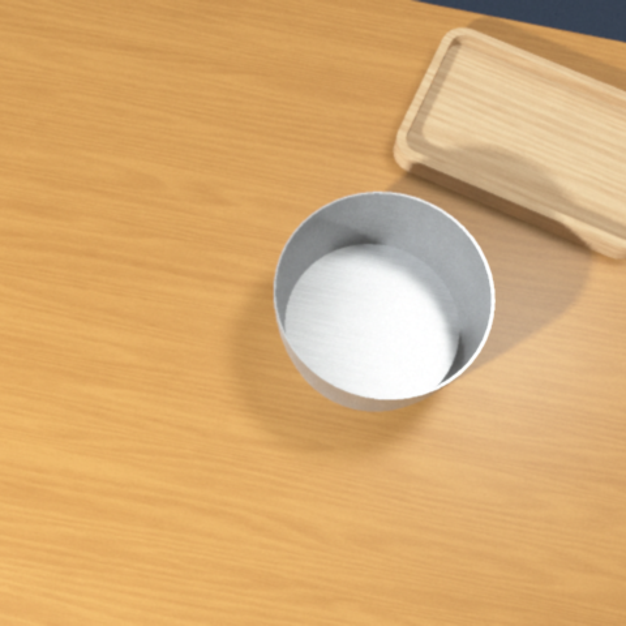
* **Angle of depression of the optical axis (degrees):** 70 deg
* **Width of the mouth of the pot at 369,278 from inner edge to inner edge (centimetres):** 14.2 centimeters
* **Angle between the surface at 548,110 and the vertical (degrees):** 90 deg
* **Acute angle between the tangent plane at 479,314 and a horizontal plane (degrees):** 84 deg
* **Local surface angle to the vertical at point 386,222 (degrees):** 8 deg
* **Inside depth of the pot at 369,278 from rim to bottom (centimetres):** 6.7 centimeters
